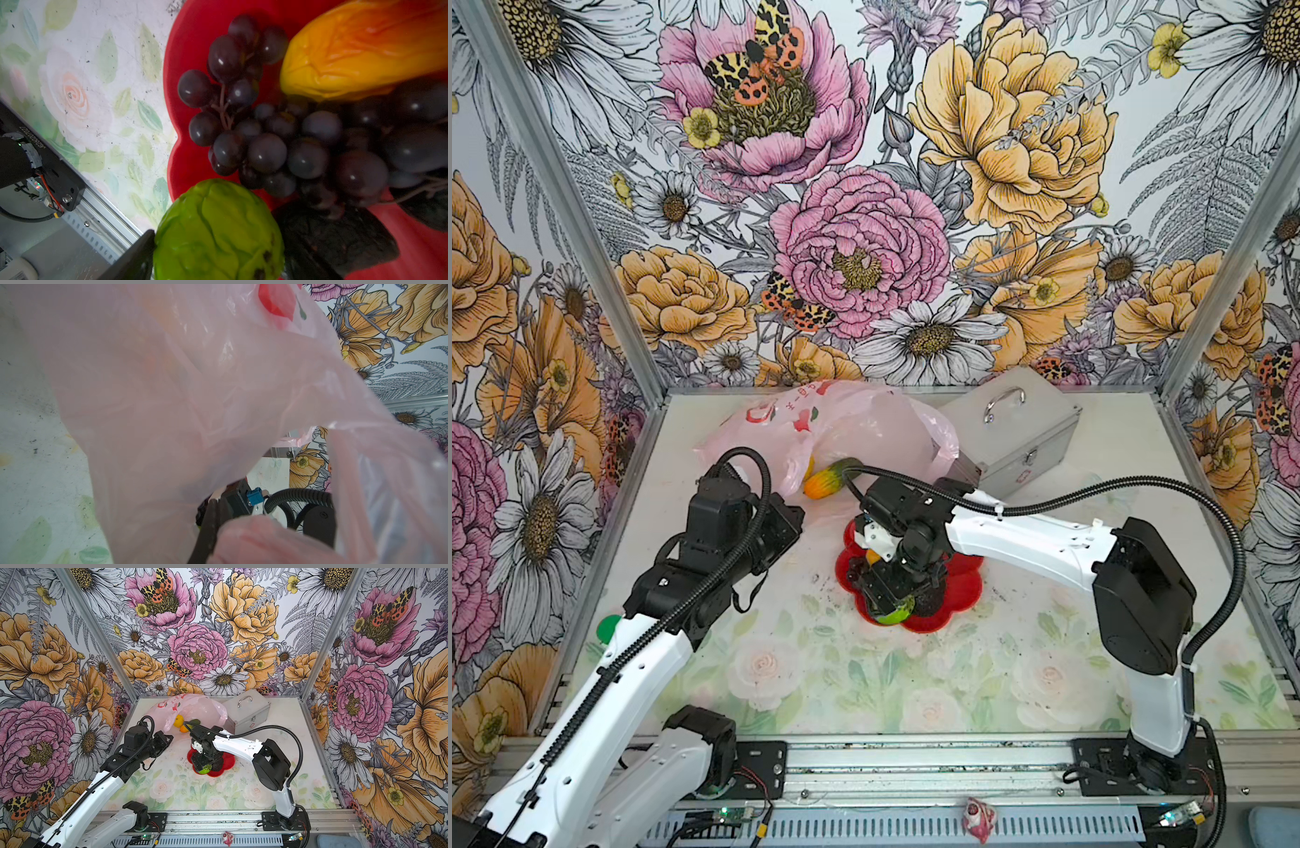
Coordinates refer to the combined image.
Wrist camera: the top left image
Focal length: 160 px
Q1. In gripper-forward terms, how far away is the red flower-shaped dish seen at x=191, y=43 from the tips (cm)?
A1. 3.5

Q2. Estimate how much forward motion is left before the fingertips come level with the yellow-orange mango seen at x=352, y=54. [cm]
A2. 1.1

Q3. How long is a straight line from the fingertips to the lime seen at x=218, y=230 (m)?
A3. 0.033

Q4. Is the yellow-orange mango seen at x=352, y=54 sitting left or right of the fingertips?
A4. right

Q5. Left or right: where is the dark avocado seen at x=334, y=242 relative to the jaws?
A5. right

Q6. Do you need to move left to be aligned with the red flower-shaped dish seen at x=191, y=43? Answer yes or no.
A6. yes

